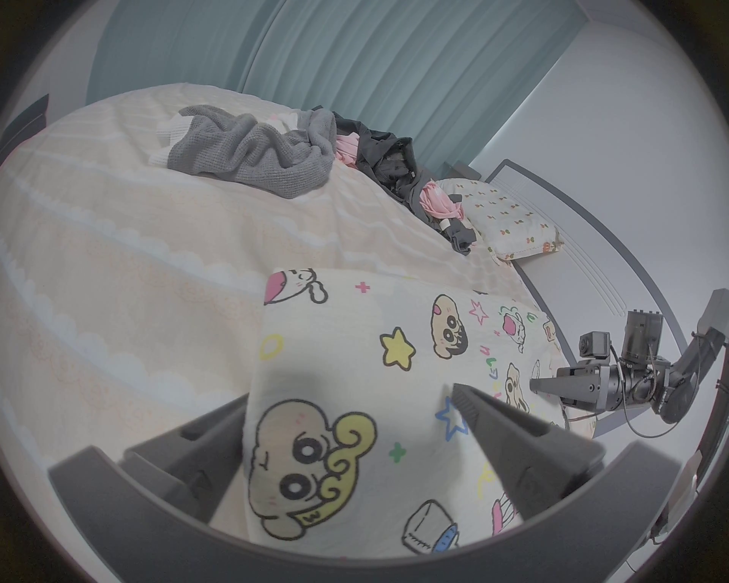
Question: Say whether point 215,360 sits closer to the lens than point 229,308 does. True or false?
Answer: true

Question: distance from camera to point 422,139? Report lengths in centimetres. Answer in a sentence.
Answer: Point 422,139 sits about 116.9 cm away.

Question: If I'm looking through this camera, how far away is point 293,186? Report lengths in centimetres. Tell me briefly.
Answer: Roughly 20.6 cm from the viewpoint.

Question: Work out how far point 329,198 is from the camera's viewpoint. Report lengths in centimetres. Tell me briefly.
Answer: Roughly 24.7 cm from the viewpoint.

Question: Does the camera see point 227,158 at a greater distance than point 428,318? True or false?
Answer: true

